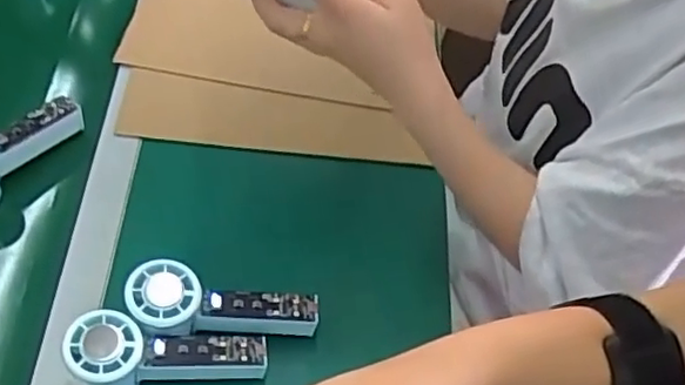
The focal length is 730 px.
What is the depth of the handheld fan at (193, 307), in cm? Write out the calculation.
Endpoints: (123, 295), (318, 300)
Actual size ≈ 15.5 cm
Size in pixels = √((318 − 123)² + (300 − 295)²) = 195 px
Distance = focal length × actual size ÷ size in pixels = 730 × 15.5 ÷ 195 = 58.0 cm
